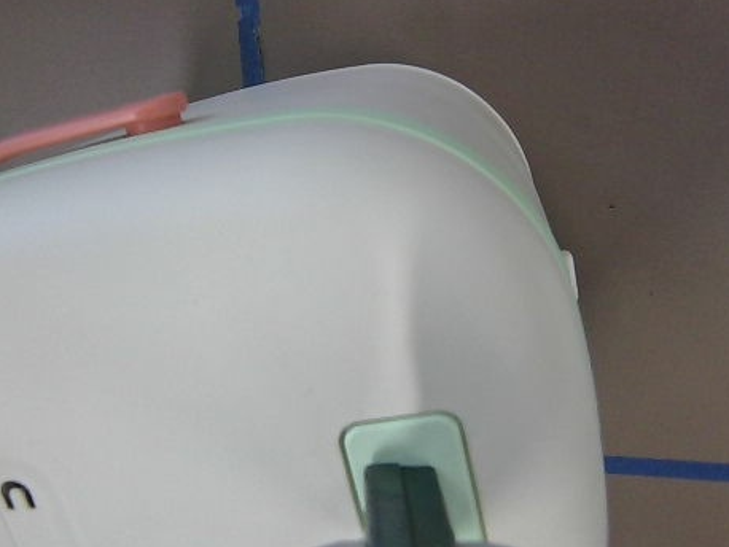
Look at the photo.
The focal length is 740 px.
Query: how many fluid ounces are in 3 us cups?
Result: there are 24 us fluid ounces in 3 us cups.
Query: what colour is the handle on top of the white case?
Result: coral pink
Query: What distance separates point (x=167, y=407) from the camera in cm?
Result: 15.6
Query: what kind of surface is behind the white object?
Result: a plain brownish surface with strips of blue tape
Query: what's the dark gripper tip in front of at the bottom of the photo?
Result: it's in front of a rounded pale green panel on the white case.
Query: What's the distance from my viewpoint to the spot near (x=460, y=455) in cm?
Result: 15.2
